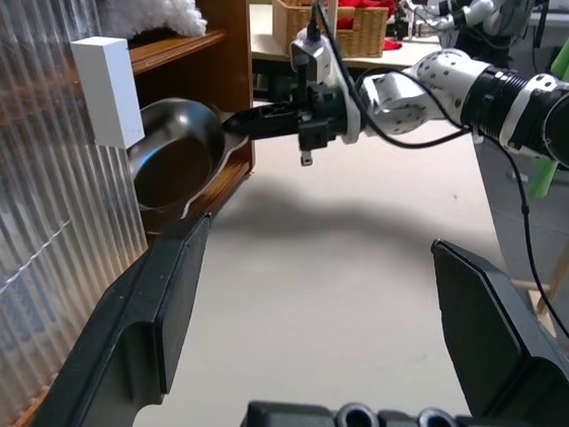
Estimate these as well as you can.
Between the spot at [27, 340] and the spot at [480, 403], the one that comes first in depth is the spot at [480, 403].
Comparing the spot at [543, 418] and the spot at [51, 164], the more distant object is the spot at [51, 164].
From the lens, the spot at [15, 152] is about 18.2 centimeters away.
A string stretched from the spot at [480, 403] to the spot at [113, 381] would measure 7.0 centimeters.
